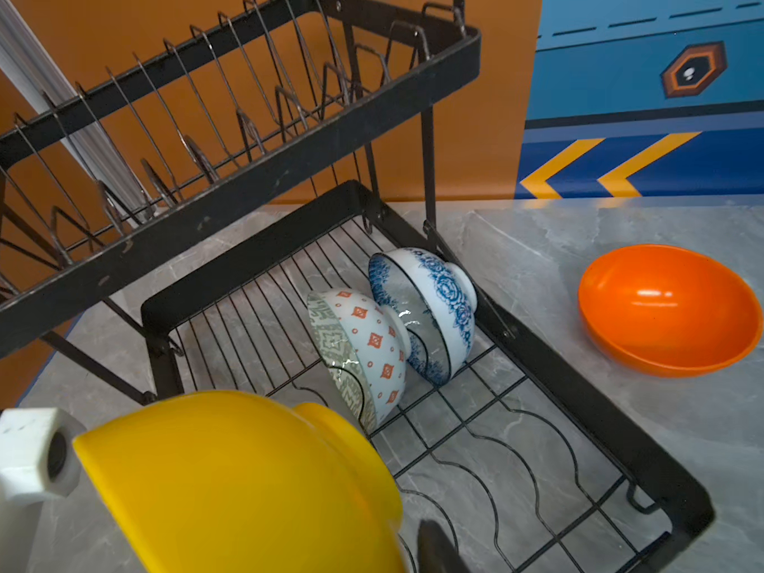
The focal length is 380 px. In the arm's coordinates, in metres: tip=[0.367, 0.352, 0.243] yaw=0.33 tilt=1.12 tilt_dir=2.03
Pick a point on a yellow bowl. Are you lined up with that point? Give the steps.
Yellow bowl: at (253, 523)
Spot straight below the gripper: (337, 540)
Gap right in the image ≈ -0.010 m
Gap up in the image ≈ -0.001 m
Image right, in the arm's axes = (cos(yaw), sin(yaw)) = (cos(0.33), sin(0.33)) = (0.946, 0.324)
Image up, in the arm's axes = (-sin(yaw), cos(yaw)) = (-0.324, 0.946)
Move = gap right * image right + gap up * image up = -0.010 * (0.946, 0.324) + (-0.001) * (-0.324, 0.946) = (-0.009, -0.004) m
Target = tip + move = (0.367, 0.352) + (-0.009, -0.004) = (0.358, 0.348) m
Length of the move = sqrt((-0.009)^2 + (-0.004)^2) = 0.010 m
Lined up (within 0.02 m)? 0.010 < 0.02, so yes
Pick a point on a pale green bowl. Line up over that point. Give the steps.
Pale green bowl: at (357, 349)
Spot straight below the gripper: (337, 540)
Gap right in the image ≈ -0.015 m (as if seen from straight overhead; perspective puts the point's pixel right of the landing spot)
Gap up in the image ≈ 0.126 m
Image right, in the arm's axes = (cos(yaw), sin(yaw)) = (cos(0.33), sin(0.33)) = (0.946, 0.324)
Image up, in the arm's axes = (-sin(yaw), cos(yaw)) = (-0.324, 0.946)
Move = gap right * image right + gap up * image up = -0.015 * (0.946, 0.324) + 0.126 * (-0.324, 0.946) = (-0.055, 0.114) m
Target = tip + move = (0.367, 0.352) + (-0.055, 0.114) = (0.312, 0.466) m
Length of the move = sqrt((-0.055)^2 + 0.114^2) = 0.127 m
Lined up already (within 0.02 m)? 0.127 >= 0.02, so no
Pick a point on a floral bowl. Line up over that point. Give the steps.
Floral bowl: at (434, 308)
Spot straight below the gripper: (337, 540)
Gap right in the image ≈ 0.040 m
Gap up in the image ≈ 0.151 m
Image right, in the arm's axes = (cos(yaw), sin(yaw)) = (cos(0.33), sin(0.33)) = (0.946, 0.324)
Image up, in the arm's axes = (-sin(yaw), cos(yaw)) = (-0.324, 0.946)
Move = gap right * image right + gap up * image up = 0.040 * (0.946, 0.324) + 0.151 * (-0.324, 0.946) = (-0.011, 0.156) m
Target = tip + move = (0.367, 0.352) + (-0.011, 0.156) = (0.356, 0.508) m
Length of the move = sqrt((-0.011)^2 + 0.156^2) = 0.156 m
Lined up already (within 0.02 m)? 0.156 >= 0.02, so no
